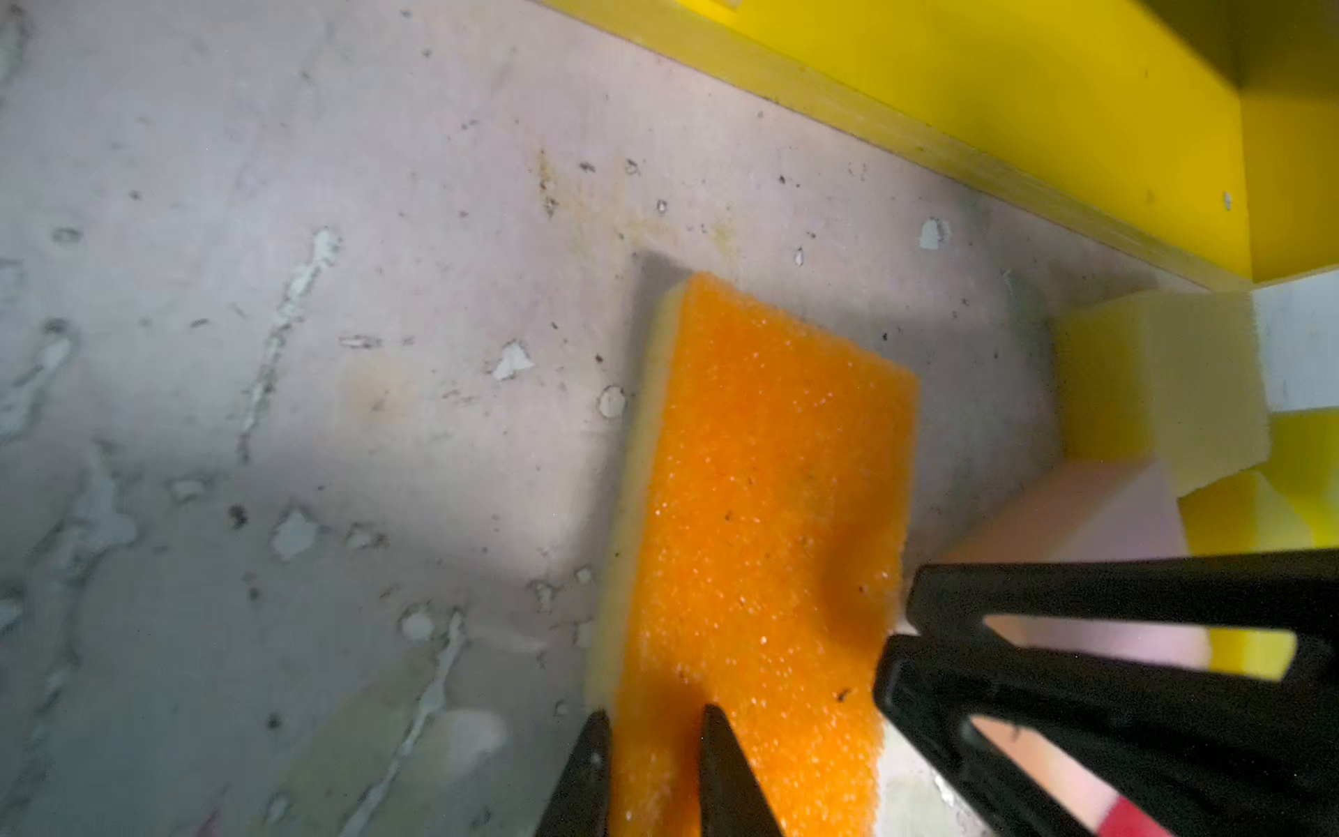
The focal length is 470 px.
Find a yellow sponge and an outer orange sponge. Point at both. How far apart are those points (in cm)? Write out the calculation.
Yellow sponge: pixel (1155, 356), depth ≈ 16.5 cm
Outer orange sponge: pixel (760, 530), depth ≈ 9.6 cm
Gap in the image plane ≈ 16.2 cm
Depth gap = 16.5 - 9.6 = 6.9 cm
Total distance = sqrt(gap in the image plane^2 + depth gap^2) = sqrt(16.2^2 + 6.9^2) = 17.6 cm
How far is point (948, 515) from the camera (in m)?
0.156
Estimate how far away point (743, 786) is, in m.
0.071
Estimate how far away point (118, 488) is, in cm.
7.4
